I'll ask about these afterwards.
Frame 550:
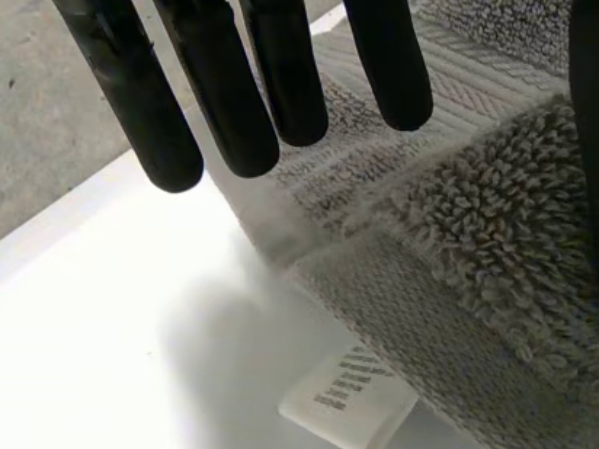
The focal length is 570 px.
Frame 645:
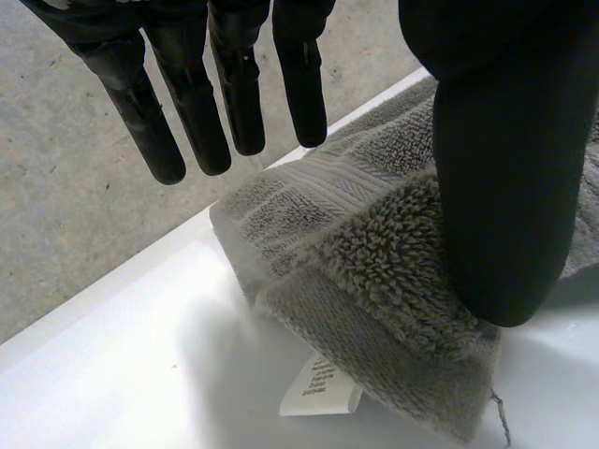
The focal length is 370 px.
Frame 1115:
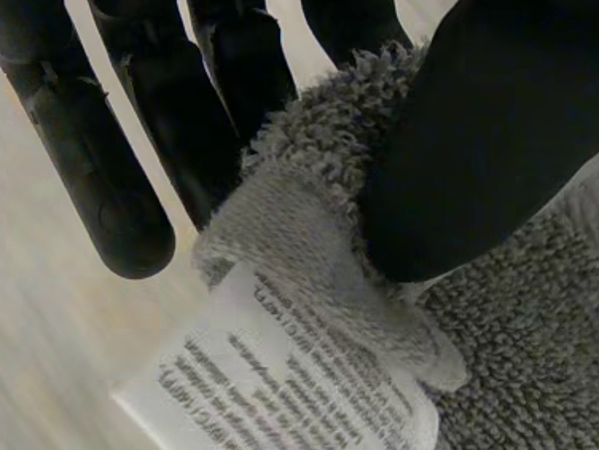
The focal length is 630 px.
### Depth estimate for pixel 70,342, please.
52.9 centimeters

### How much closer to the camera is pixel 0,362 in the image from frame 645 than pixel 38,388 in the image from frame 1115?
12.5 centimeters

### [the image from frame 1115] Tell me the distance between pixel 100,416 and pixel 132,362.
5.0 centimeters

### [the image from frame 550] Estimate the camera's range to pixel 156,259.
36.9 centimeters

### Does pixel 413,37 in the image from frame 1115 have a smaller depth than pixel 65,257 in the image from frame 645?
nope

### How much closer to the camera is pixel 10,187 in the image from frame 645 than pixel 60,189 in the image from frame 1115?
10.2 centimeters

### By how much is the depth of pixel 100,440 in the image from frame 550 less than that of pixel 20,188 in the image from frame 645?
18.6 centimeters

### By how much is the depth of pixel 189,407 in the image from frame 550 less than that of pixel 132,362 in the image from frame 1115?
26.5 centimeters

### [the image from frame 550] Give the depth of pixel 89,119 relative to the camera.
52.9 centimeters

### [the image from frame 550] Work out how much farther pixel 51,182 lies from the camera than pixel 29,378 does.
19.6 centimeters

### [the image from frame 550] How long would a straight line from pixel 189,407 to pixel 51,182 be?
33.4 centimeters

